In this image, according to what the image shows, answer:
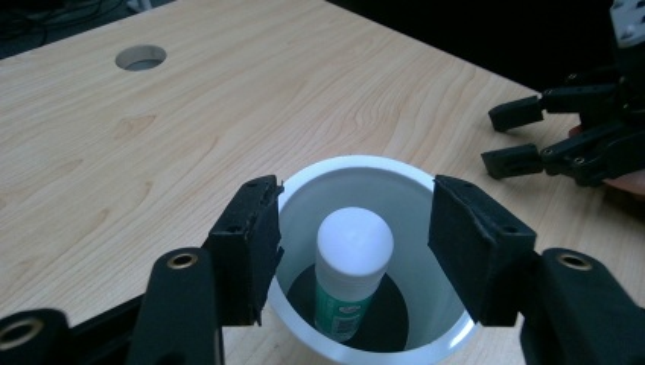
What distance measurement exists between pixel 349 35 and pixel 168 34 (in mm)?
211

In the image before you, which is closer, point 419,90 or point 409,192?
point 409,192

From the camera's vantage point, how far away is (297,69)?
35.1 centimetres

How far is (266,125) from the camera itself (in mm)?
293

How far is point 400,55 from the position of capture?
38.3cm

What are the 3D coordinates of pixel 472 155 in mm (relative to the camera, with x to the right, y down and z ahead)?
(131, -24, 289)

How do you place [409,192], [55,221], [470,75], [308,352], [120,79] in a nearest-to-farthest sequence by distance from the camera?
1. [409,192]
2. [308,352]
3. [55,221]
4. [120,79]
5. [470,75]

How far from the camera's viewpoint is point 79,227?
21.9 cm

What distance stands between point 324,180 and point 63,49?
365 millimetres

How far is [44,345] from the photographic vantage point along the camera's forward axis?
48 millimetres

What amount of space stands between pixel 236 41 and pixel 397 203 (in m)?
0.31

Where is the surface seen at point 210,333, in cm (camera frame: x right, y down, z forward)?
(-1.7, 2.3, 5.0)

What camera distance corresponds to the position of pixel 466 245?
81 millimetres

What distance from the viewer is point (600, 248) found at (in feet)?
0.78

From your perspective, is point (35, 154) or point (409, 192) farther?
point (35, 154)

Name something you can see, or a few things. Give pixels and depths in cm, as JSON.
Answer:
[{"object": "small bottle", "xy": [352, 263], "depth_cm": 10.4}]

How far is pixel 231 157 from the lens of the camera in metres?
0.27

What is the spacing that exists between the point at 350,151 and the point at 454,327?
193 mm
